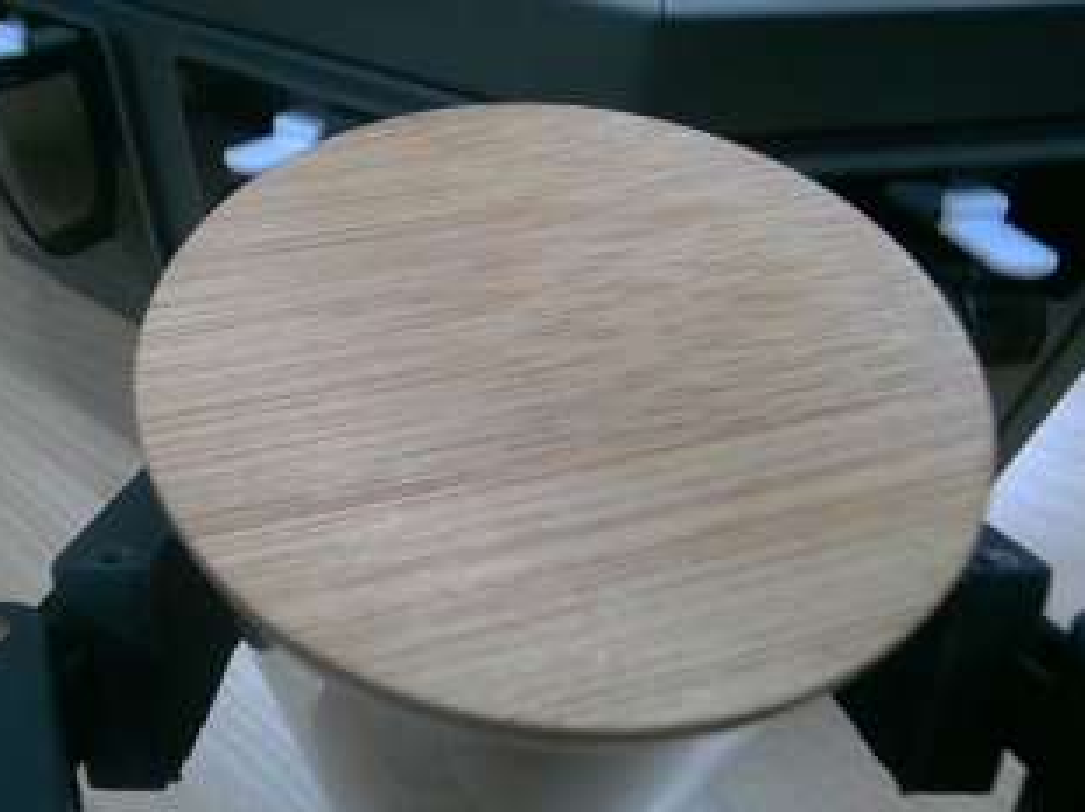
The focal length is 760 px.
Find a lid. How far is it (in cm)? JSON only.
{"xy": [561, 386], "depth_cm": 6.4}
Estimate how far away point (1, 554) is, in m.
0.209
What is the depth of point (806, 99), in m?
0.120
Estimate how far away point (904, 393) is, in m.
0.064
